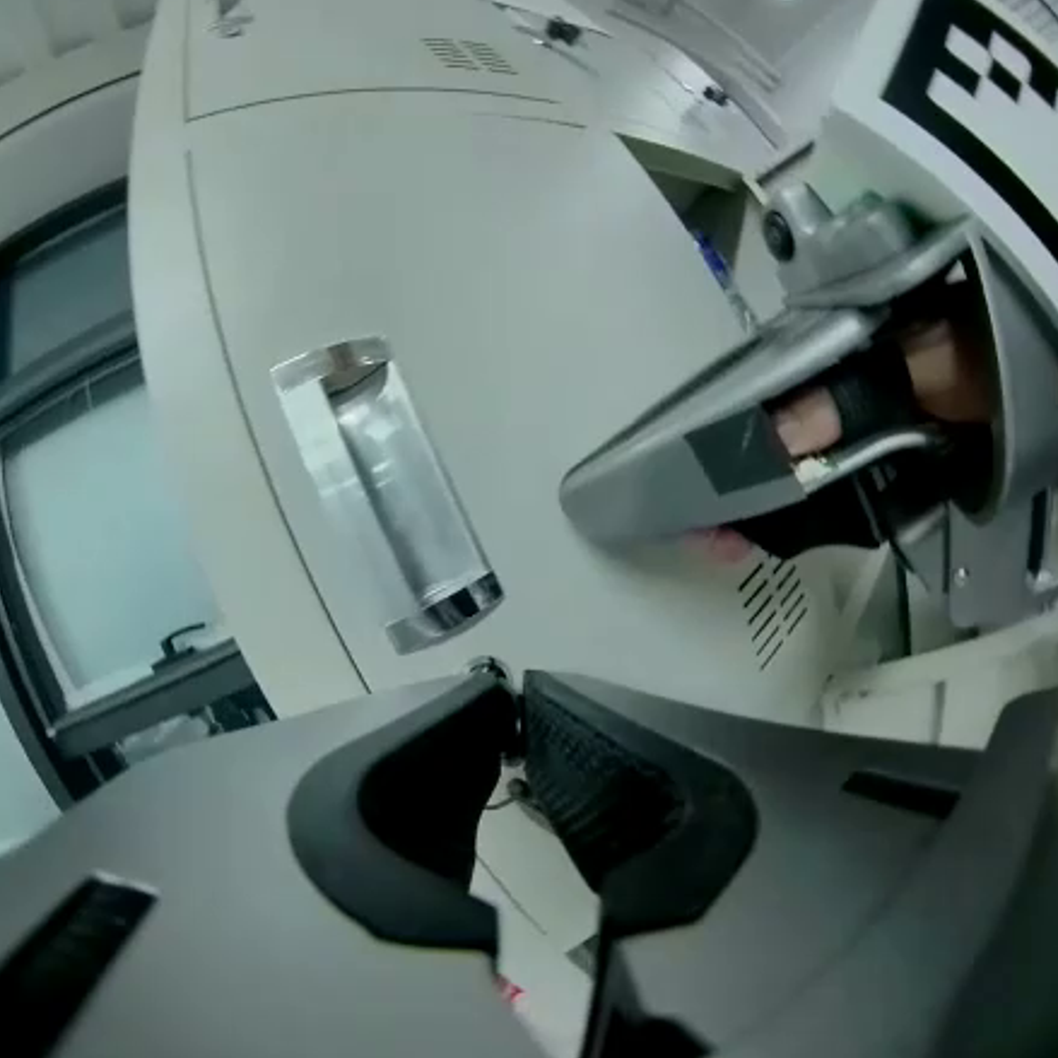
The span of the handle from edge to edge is 4cm.
